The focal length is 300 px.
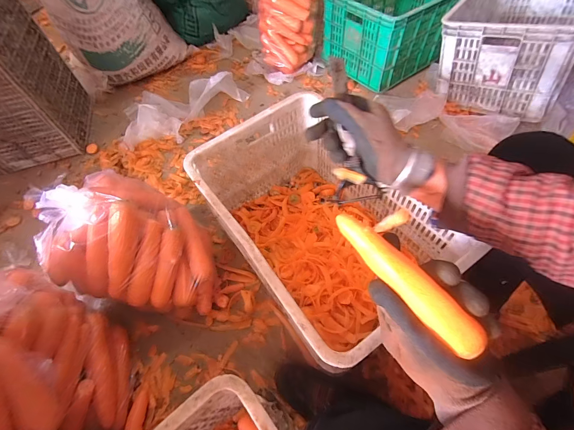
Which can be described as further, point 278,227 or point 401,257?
point 278,227

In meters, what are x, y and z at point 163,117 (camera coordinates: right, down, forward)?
(-0.439, -0.346, 1.051)

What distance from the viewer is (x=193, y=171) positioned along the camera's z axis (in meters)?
0.629

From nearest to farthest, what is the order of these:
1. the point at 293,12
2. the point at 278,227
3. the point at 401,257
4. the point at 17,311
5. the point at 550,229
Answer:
the point at 401,257 → the point at 550,229 → the point at 17,311 → the point at 278,227 → the point at 293,12

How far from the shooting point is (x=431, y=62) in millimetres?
1166

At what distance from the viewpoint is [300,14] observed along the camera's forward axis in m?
1.060

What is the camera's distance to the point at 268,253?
2.479 feet

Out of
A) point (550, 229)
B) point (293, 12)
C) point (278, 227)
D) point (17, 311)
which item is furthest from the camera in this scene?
point (293, 12)

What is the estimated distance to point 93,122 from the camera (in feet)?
3.751

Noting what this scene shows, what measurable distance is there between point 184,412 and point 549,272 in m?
0.460

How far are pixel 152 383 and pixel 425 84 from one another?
1.262 meters

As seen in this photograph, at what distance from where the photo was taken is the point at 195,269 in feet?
2.236

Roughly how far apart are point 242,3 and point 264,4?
1.378ft

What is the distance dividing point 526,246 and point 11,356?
2.116 feet

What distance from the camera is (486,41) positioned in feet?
2.729

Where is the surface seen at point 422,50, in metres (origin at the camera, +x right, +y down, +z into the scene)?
(0.496, -0.604, 1.085)

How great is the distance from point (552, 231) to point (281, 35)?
109.6 cm

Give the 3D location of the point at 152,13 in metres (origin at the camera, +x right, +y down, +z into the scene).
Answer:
(-0.531, -0.795, 1.166)

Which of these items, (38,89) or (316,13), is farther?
(316,13)

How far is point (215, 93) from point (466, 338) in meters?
1.149

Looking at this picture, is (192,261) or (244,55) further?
(244,55)

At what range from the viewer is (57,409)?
447 mm

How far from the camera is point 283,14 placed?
1056 mm
